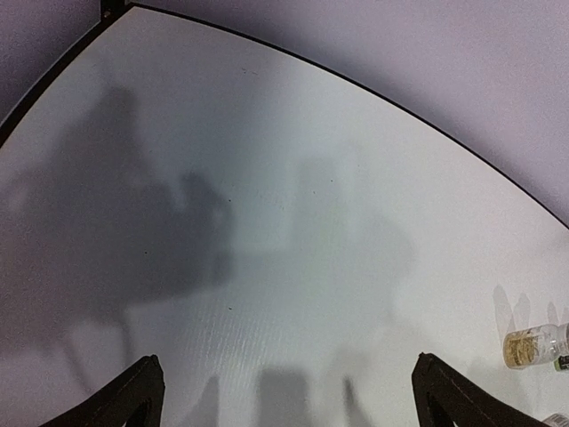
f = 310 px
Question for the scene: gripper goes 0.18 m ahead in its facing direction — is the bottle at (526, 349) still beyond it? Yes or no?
No
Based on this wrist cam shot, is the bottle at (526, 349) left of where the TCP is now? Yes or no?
No
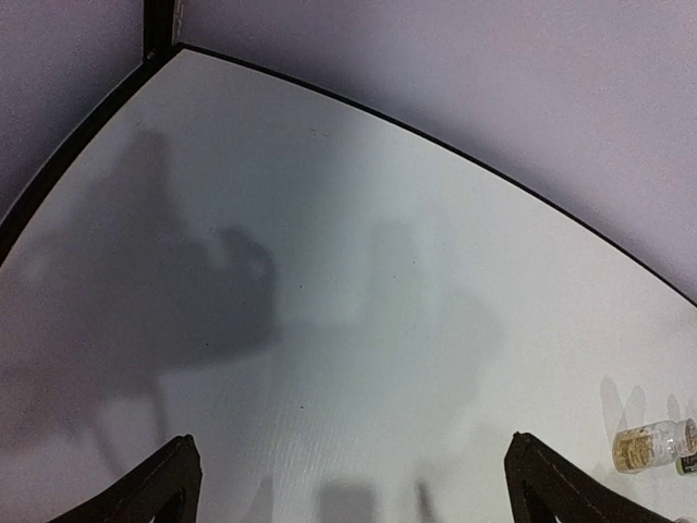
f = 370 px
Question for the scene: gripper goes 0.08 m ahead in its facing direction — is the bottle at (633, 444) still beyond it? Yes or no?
Yes
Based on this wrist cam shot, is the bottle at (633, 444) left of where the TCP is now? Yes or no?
No
